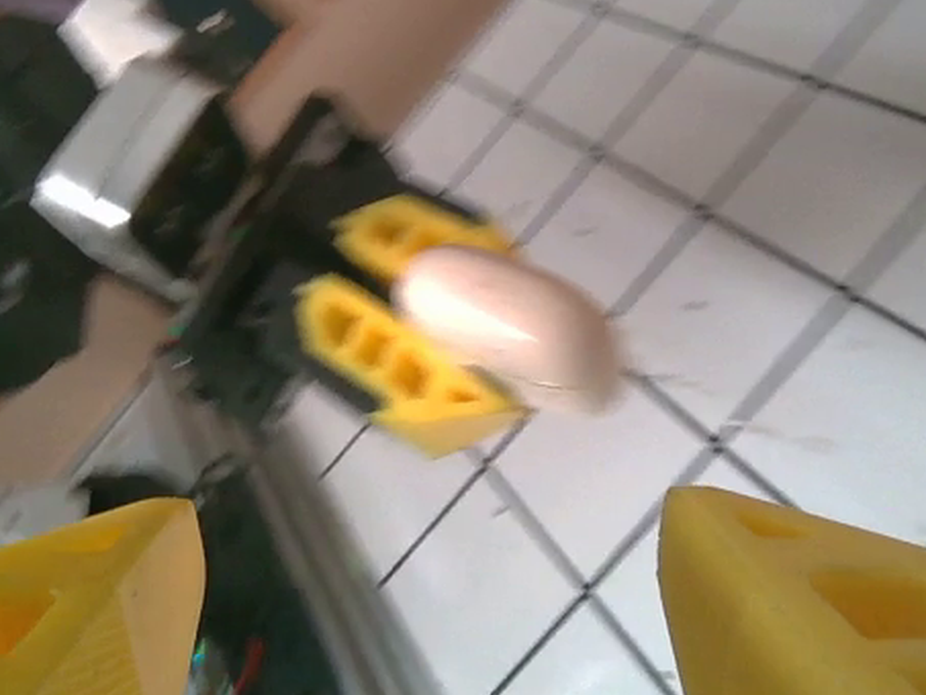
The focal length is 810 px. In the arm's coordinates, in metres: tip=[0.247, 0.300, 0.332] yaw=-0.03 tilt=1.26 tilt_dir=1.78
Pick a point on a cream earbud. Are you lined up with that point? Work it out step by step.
Cream earbud: at (516, 321)
Going straight down, the gripper lands: below the picture
Error right in the picture ≈ -0.011 m
Error up in the picture ≈ 0.061 m
Picture right, in the arm's axes = (cos(yaw), sin(yaw)) = (cos(-0.03), sin(-0.03)) = (1.000, -0.030)
Picture up, in the arm's axes = (-sin(yaw), cos(yaw)) = (0.030, 1.000)
Move = error right × picture right + error up × picture up = -0.011 × (1.000, -0.030) + 0.061 × (0.030, 1.000) = (-0.009, 0.061) m
Target = tip + move = (0.247, 0.300) + (-0.009, 0.061) = (0.238, 0.361) m
Distance to move = √((-0.009)² + 0.061²) = 0.062 m
Lined up (within 0.02 m)? 0.062 ≥ 0.02, so no
